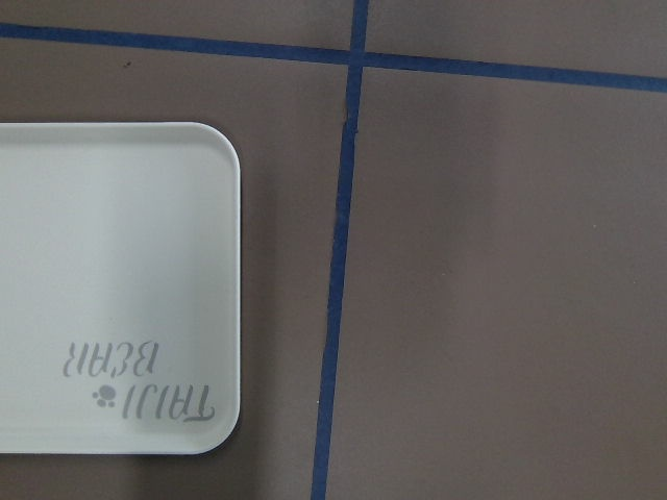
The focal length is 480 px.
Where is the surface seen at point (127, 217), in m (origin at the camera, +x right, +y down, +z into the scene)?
(-0.145, -0.022, 0.337)

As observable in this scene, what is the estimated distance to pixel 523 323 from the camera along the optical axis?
342 mm

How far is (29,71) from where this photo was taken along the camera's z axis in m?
0.34

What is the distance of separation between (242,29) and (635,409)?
390mm

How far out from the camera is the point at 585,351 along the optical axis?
1.125 ft

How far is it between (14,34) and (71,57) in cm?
4.4

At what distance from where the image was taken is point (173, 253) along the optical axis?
338 mm

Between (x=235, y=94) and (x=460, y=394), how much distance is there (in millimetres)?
266

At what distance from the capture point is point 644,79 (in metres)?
0.34

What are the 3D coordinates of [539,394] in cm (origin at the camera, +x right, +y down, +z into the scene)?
(14.5, 10.4, 34.2)

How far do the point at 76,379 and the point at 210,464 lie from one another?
0.11 m

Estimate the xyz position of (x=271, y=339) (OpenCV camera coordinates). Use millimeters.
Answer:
(-45, 64, 340)

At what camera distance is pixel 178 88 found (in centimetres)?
34.0

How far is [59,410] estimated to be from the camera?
1.099 ft

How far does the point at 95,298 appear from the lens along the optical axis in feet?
1.10

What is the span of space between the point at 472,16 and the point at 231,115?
18.6 centimetres

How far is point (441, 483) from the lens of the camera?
0.34 metres

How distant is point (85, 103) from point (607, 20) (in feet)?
1.24
